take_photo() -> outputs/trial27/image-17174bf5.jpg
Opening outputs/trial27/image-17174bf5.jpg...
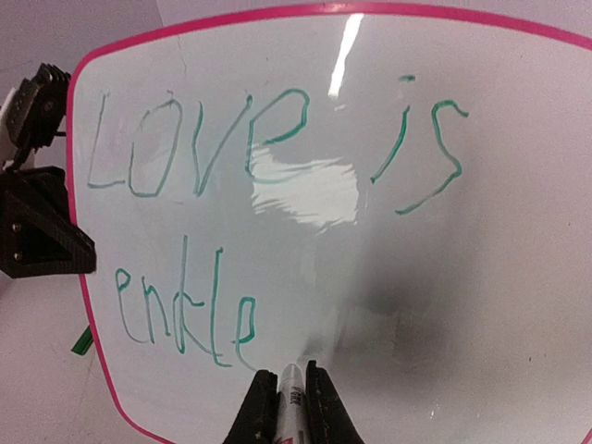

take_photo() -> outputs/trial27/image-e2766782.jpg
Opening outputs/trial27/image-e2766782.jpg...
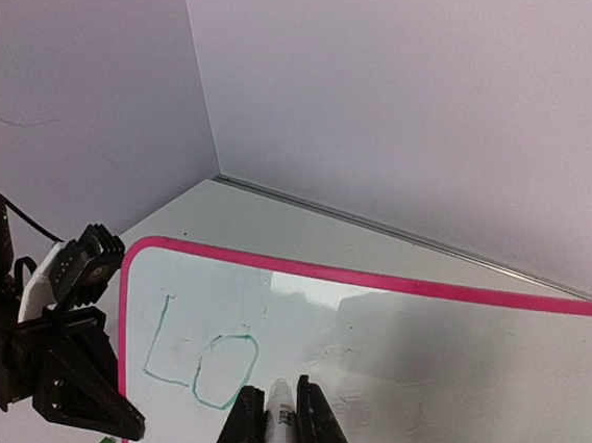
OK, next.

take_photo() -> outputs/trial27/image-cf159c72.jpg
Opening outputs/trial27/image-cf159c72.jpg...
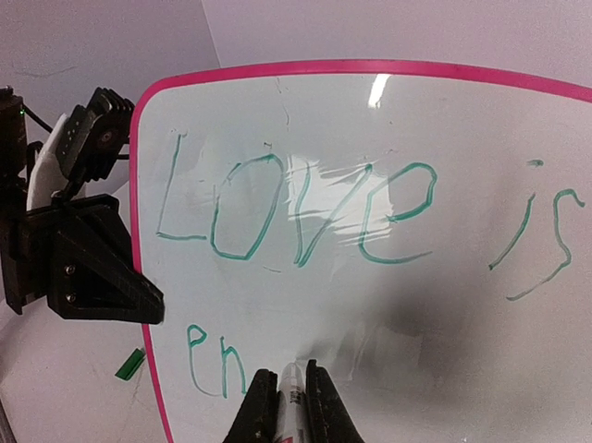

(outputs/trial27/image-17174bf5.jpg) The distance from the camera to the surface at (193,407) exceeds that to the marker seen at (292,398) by 10 centimetres.
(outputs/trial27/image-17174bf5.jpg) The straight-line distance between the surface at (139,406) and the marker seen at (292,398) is 19 centimetres.
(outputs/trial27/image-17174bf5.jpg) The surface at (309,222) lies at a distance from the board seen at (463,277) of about 7 centimetres.
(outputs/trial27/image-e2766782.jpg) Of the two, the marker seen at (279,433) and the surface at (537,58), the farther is the surface at (537,58).
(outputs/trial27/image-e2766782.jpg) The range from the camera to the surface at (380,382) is 14 centimetres.
